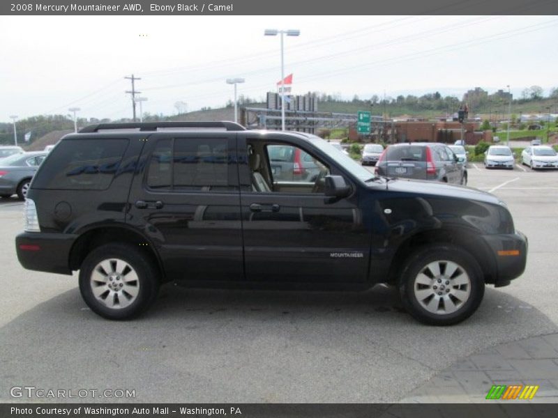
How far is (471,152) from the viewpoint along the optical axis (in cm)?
4709

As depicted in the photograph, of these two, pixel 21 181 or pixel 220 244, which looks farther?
pixel 21 181

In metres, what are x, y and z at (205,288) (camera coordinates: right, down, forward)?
(-0.74, 0.80, 5.26)

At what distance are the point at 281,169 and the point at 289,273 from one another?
1616 millimetres

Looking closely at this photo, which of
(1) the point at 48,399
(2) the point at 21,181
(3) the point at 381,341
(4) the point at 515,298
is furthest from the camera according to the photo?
(2) the point at 21,181

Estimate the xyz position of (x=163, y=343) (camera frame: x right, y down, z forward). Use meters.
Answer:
(-1.02, 1.20, 4.63)

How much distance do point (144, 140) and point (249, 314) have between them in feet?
6.78

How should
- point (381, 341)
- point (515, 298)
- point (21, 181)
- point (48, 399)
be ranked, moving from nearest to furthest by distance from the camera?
point (48, 399) → point (381, 341) → point (515, 298) → point (21, 181)

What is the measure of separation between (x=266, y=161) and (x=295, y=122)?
3293 cm

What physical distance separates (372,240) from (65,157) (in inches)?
125

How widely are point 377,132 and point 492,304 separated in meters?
68.3

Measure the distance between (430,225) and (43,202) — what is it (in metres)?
3.79

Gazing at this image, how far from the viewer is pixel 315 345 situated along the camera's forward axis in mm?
4547

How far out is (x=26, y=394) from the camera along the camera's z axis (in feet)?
12.2

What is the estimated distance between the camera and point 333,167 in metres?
5.07

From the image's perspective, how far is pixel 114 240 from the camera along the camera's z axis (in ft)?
17.4

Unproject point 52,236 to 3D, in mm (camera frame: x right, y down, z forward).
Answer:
(-2266, 276, 5234)

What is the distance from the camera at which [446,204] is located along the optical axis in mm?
4910

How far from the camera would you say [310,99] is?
4247cm

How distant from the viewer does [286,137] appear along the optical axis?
5207mm

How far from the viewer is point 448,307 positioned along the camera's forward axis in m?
4.91

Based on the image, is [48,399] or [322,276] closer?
[48,399]
